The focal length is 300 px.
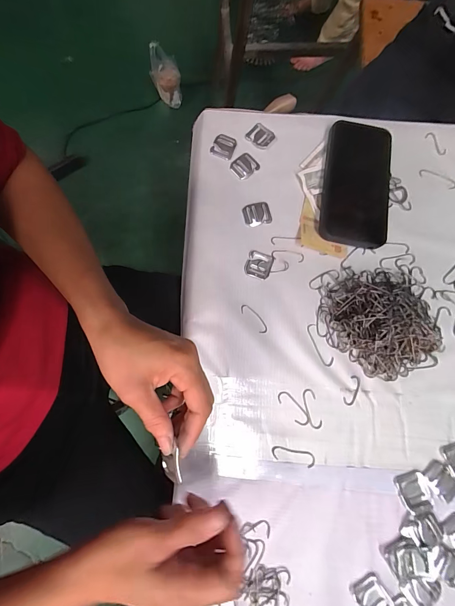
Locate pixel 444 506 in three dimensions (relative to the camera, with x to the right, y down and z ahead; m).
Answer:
(0.221, 0.212, 0.373)

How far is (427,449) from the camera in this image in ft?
1.25

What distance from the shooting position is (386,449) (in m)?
0.37

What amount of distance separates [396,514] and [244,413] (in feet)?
0.61

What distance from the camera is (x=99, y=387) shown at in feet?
1.27

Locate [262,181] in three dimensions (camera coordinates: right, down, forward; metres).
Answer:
(0.041, -0.165, 0.403)

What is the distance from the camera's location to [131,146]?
1190 mm

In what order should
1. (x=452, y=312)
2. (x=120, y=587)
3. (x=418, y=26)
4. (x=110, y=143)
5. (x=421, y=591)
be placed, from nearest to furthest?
1. (x=120, y=587)
2. (x=421, y=591)
3. (x=452, y=312)
4. (x=418, y=26)
5. (x=110, y=143)

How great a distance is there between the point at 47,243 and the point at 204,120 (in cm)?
28.2

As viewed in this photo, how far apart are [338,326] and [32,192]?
356 mm

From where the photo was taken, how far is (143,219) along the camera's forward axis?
3.812 feet

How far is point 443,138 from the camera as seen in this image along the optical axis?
1.518 ft

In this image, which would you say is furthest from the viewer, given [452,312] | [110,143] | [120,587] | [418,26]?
[110,143]

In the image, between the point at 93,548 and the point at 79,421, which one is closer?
the point at 93,548

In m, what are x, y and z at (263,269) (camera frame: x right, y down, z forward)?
(0.038, -0.044, 0.382)

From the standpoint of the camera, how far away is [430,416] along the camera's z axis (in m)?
0.39

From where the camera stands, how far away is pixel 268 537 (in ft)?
1.10

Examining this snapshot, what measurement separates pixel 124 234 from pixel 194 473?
1009 millimetres

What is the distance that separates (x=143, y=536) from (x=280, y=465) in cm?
17.3

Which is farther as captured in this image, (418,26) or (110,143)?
(110,143)

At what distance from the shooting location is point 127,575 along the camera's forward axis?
0.698 feet

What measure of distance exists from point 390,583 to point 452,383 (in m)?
0.22

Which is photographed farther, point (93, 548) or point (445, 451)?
point (445, 451)
